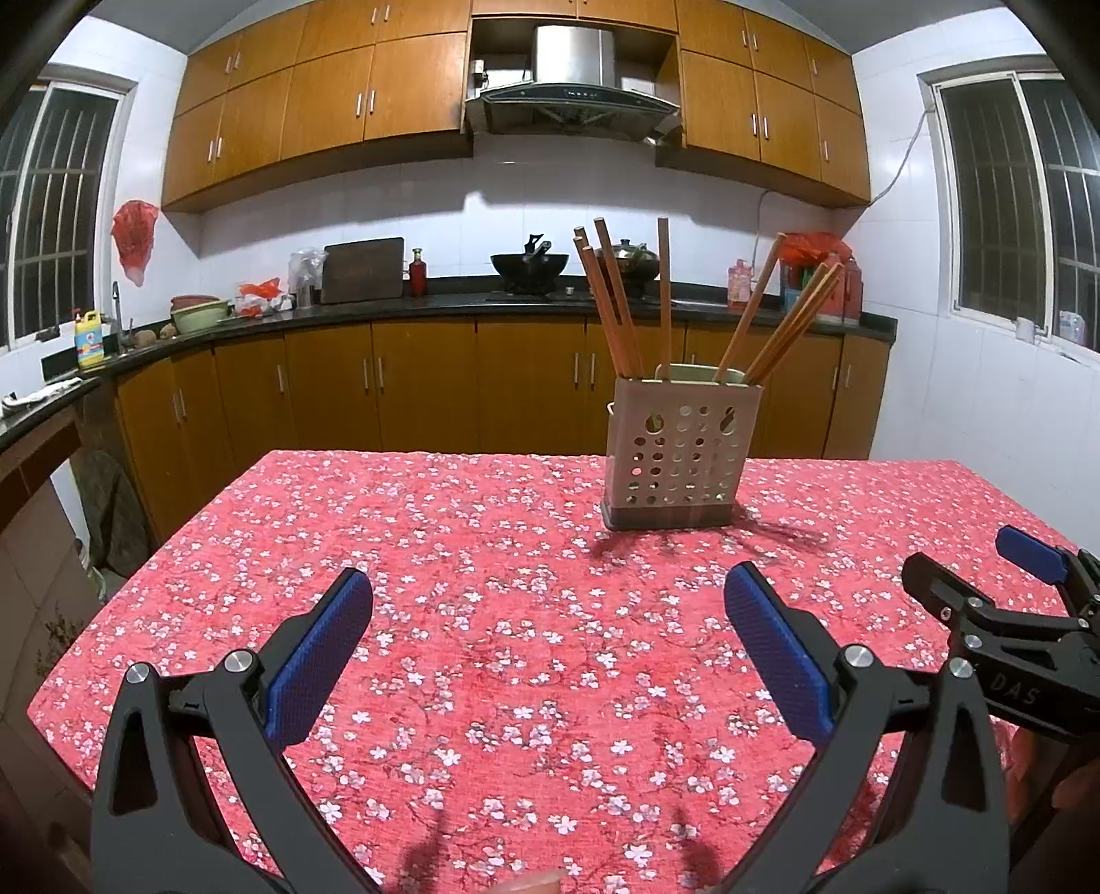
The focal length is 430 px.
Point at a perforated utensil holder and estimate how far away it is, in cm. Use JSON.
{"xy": [678, 439], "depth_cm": 35.7}
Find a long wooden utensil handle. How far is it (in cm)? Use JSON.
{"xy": [609, 265], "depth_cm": 26.7}
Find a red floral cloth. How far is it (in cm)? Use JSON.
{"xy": [551, 693], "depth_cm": 21.9}
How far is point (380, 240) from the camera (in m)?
1.723
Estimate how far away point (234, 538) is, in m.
0.326
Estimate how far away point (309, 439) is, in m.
1.507
